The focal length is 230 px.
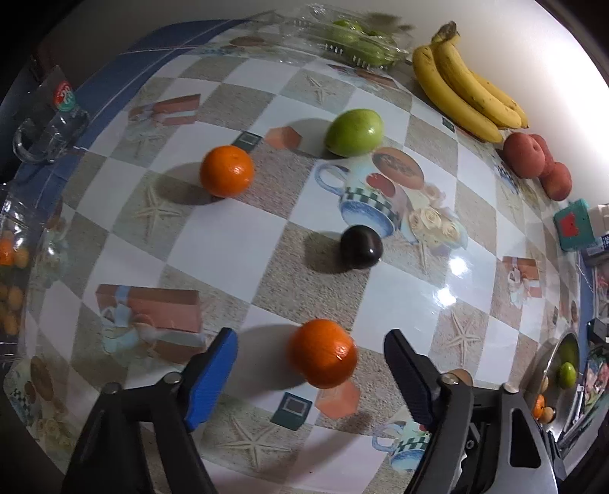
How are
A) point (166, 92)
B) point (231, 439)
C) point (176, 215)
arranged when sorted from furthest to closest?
point (166, 92) → point (176, 215) → point (231, 439)

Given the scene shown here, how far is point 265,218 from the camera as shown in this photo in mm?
158

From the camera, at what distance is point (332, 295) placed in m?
0.154

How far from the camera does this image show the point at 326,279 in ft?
0.510

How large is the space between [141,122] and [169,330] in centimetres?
21.1

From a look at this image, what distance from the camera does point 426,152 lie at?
196 mm

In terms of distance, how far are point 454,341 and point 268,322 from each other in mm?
149

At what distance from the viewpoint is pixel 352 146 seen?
0.510ft

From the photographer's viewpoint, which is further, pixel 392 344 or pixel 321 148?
pixel 321 148

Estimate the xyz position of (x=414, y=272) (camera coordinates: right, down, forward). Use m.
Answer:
(0.081, 0.004, 0.166)

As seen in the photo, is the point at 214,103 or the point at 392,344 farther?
the point at 214,103

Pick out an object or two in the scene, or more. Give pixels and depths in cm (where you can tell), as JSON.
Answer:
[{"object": "orange", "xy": [322, 358], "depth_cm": 10.8}, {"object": "dark plum", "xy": [361, 247], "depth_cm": 14.1}, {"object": "green fruit", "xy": [354, 132], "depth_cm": 14.9}, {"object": "glass mug", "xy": [46, 129]}]

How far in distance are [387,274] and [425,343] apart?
6.2cm

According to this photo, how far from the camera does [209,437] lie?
11.9cm

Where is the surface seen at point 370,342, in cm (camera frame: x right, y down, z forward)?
(4.3, 5.1, 15.0)

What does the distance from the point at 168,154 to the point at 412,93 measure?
29.8cm

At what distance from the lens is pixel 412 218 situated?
0.575 ft

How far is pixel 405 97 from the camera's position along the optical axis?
21.6cm
